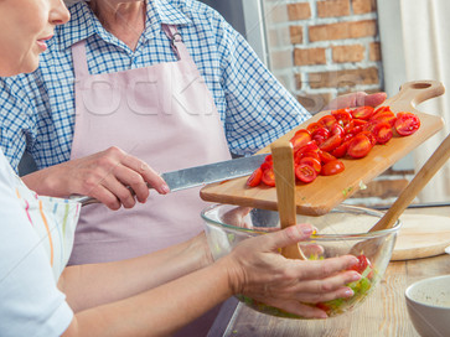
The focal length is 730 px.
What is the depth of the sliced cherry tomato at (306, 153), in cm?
90.7
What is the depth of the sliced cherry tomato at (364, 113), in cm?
105.6
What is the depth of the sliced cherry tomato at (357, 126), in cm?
98.9
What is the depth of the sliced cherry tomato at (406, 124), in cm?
97.1
